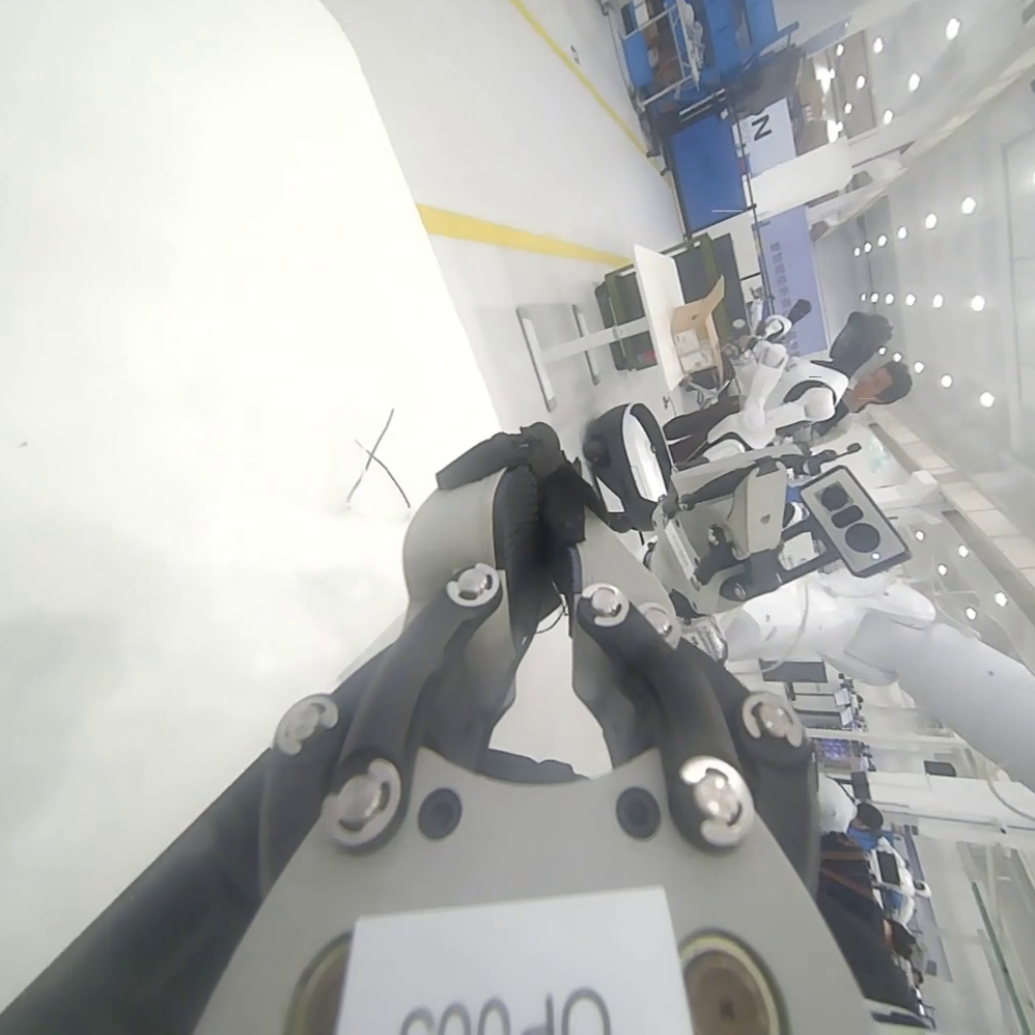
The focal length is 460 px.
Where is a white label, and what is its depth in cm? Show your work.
Pixel: (508, 962)
Edges: (345, 960), (678, 960)
Size in pixels = 678 - 345 = 333 px
Real size ≈ 3.4 cm
Depth = focal length * real size / size in pixels = 460 * 3.4 / 333 = 4.7 cm
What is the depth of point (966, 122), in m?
4.80
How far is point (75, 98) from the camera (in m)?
0.29
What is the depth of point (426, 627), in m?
0.09
